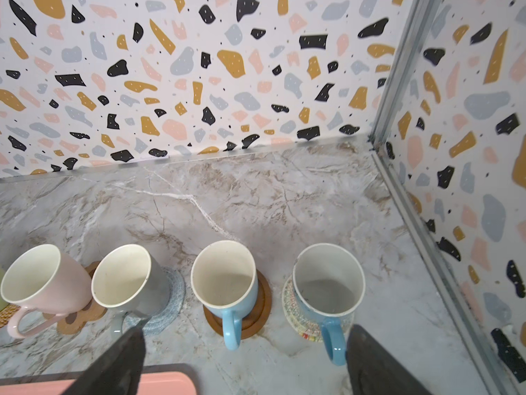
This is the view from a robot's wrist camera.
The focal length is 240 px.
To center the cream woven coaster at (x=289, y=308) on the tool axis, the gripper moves 3 inches right and 8 inches down.
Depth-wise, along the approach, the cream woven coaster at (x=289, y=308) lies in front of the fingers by 7 inches.
